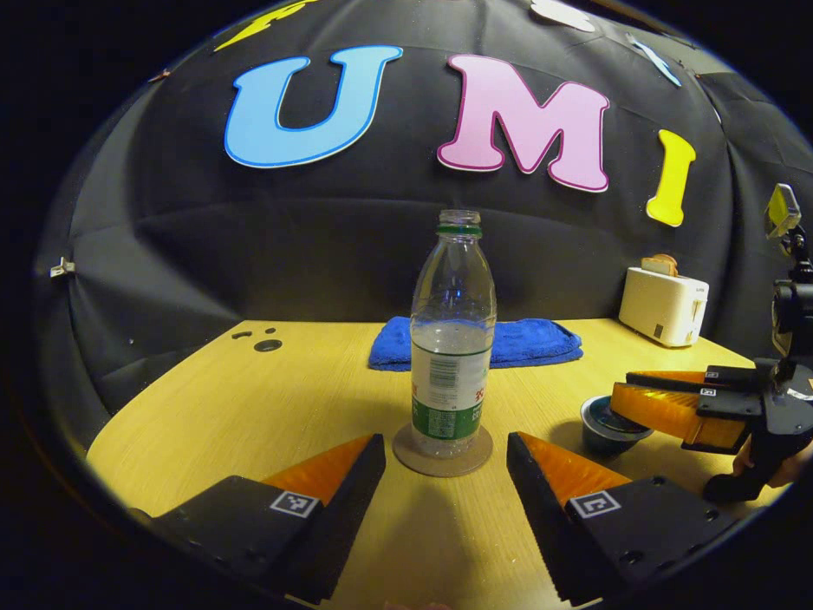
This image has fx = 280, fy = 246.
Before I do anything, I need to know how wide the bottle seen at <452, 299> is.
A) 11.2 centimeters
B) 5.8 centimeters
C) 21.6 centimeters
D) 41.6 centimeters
B
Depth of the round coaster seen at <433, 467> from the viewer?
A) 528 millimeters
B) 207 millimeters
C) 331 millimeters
B
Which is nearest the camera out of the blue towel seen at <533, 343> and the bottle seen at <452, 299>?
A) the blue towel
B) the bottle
B
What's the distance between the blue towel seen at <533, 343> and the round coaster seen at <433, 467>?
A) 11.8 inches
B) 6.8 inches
A
